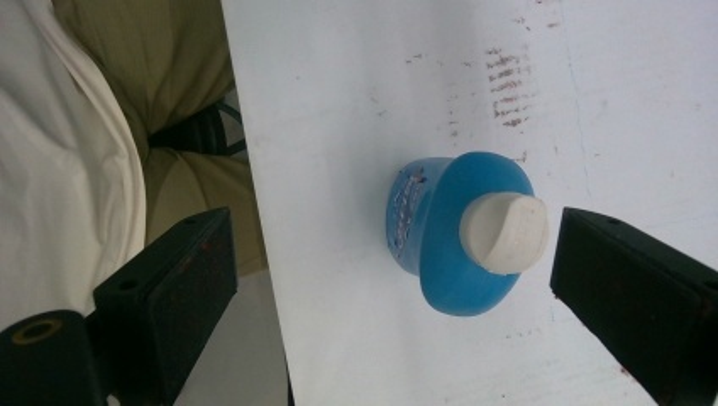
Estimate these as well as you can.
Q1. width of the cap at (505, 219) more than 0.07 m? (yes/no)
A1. no

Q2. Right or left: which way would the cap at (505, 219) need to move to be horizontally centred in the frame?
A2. left

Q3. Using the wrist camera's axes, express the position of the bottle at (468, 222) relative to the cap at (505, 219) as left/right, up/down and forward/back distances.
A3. left 0.010 m, then down 0.002 m, then forward 0.012 m

